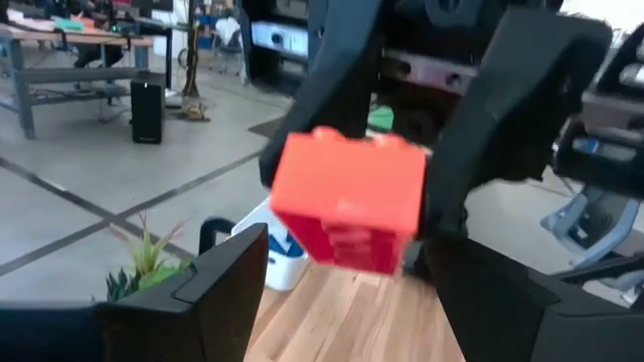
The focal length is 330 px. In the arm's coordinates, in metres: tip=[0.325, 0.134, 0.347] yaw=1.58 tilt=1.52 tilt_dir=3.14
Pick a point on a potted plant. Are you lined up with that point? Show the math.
Potted plant: pixel (153, 269)
Spot straight below the gripper: below the image
Gap right in the image: about -0.159 m
Gap up in the image: about 0.190 m
Image right, in the arm's axes = (cos(yaw), sin(yaw)) = (cos(1.58), sin(1.58)) = (-0.009, 1.000)
Image up, in the arm's axes = (-sin(yaw), cos(yaw)) = (-1.000, -0.009)
Move = gap right * image right + gap up * image up = -0.159 * (-0.009, 1.000) + 0.190 * (-1.000, -0.009) = (-0.189, -0.161) m
New position = tip + move = (0.325, 0.134) + (-0.189, -0.161) = (0.136, -0.027) m
Length of the move = sqrt((-0.189)^2 + (-0.161)^2) = 0.248 m
Lined up (within 0.02 m)? 0.248 >= 0.02, so no
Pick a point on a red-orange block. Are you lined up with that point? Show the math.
Red-orange block: pixel (347, 185)
Spot straight below the gripper: below the image
Gap right in the image: about -0.011 m
Gap up in the image: about -0.030 m, after correcting for the viewing angle (in raw pixels, the point is above the landing spot)
Image right, in the arm's axes = (cos(yaw), sin(yaw)) = (cos(1.58), sin(1.58)) = (-0.009, 1.000)
Image up, in the arm's axes = (-sin(yaw), cos(yaw)) = (-1.000, -0.009)
Move = gap right * image right + gap up * image up = -0.011 * (-0.009, 1.000) + (-0.030) * (-1.000, -0.009) = (0.030, -0.011) m
New position = tip + move = (0.325, 0.134) + (0.030, -0.011) = (0.355, 0.123) m
Length of the move = sqrt(0.030^2 + (-0.011)^2) = 0.032 m
Lined up (within 0.02 m)? 0.032 >= 0.02, so no
